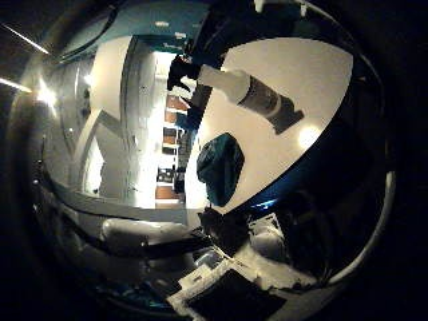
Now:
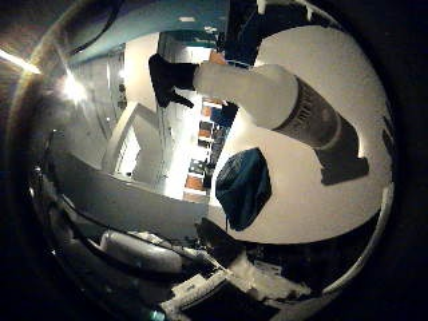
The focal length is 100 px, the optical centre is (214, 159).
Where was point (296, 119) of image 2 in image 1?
[250, 96]
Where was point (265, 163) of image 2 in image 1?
[235, 140]
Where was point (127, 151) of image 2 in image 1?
[91, 165]
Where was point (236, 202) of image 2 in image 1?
[217, 175]
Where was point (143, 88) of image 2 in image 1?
[108, 95]
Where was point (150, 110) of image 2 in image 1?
[114, 117]
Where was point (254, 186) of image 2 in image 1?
[230, 158]
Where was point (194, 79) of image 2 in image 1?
[199, 74]
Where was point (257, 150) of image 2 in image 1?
[227, 133]
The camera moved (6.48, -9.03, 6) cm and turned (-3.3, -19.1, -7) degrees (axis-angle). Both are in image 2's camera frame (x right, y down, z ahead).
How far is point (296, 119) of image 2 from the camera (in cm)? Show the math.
In image 1: (250, 96)
Lens distortion: too large to triangulate
Depth ~ 8.2 cm
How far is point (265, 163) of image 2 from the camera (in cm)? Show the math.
In image 1: (235, 140)
Lens distortion: small
Without the rotation = (235, 140) rotated by (3.3, 19.1, 7) degrees = (278, 136)
Shift in y = 136 - 163 = -27 px
Pixels from centre = 136 - 159 = -23 px
Depth = (focal length * move down - pixels from centre * move ahead) / shift = (100 * (-9.03) - (-23) * 6) / (-27) = (-903 - (-138)) / (-27) = -765 / (-27) = 28.3 cm
